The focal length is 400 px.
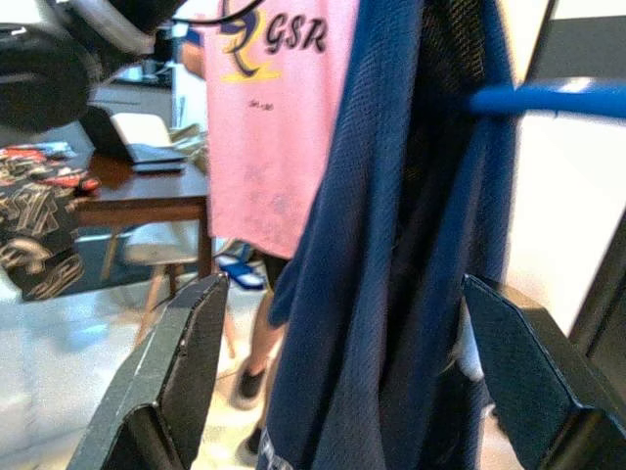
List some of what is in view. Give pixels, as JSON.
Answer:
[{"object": "pink shirt", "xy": [273, 117]}, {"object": "cloth", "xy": [391, 245]}]

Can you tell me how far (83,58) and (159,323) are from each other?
0.731ft

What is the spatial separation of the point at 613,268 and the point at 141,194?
1.125 meters

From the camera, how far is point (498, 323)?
0.304 ft

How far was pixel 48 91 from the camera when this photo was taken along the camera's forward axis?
0.231 m

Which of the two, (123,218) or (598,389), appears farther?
(123,218)

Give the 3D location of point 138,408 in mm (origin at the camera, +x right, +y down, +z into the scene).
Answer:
(-30, 30, 65)

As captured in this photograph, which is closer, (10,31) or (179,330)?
(179,330)

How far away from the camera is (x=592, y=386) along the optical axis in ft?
0.226

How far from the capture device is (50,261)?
0.815 metres

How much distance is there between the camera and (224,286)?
108 millimetres

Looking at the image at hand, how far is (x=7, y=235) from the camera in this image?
753 mm

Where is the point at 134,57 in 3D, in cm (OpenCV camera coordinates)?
(-11.7, -11.1, 25.3)

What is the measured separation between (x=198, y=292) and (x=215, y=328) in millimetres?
11

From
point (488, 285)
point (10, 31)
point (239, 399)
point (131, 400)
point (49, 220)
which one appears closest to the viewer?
point (131, 400)

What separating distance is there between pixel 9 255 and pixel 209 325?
88.8 centimetres

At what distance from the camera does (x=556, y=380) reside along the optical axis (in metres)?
0.071

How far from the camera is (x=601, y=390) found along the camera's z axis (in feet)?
0.225
